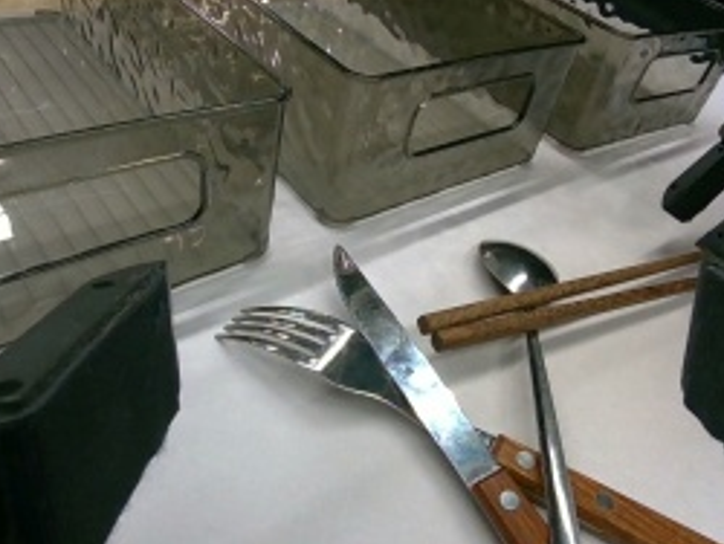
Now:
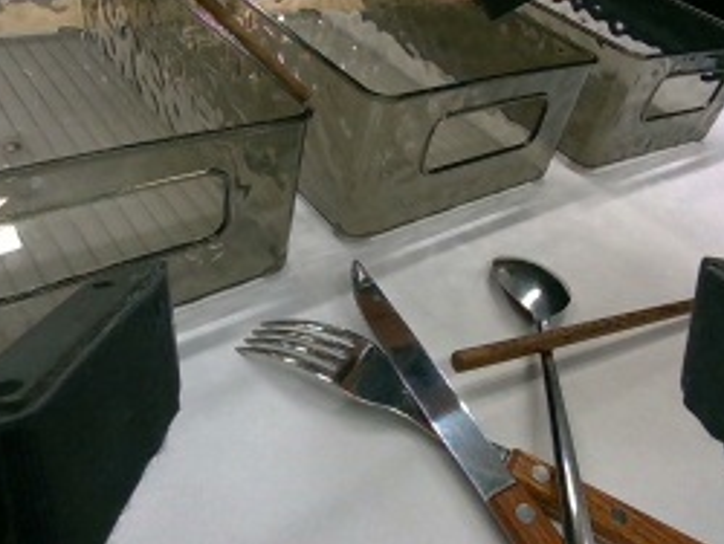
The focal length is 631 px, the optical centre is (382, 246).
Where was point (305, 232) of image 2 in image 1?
[287, 217]
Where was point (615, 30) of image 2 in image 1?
[604, 11]
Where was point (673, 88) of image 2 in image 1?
[662, 69]
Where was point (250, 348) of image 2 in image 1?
[230, 336]
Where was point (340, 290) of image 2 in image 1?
[322, 276]
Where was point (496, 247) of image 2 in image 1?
[483, 230]
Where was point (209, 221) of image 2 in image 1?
[188, 205]
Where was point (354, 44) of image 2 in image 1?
[340, 27]
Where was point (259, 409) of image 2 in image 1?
[239, 397]
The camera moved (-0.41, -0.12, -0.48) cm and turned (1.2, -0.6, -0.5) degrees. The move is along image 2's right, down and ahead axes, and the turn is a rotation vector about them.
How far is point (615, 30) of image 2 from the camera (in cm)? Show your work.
In image 1: (604, 11)
Lens distortion: small
Corrected for the turn = (604, 11) rotated by (-1.2, 0.6, 0.5) degrees = (612, 27)
Disparity in x = 612 - 615 = -3 px, too small to triangulate
Depth ≈ 50.8 cm
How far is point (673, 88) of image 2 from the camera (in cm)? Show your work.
In image 1: (662, 69)
Lens distortion: small
Corrected for the turn = (662, 69) rotated by (-1.2, 0.6, 0.5) degrees = (670, 85)
Disparity in x = 670 - 673 = -3 px, too small to triangulate
Depth ≈ 38.3 cm
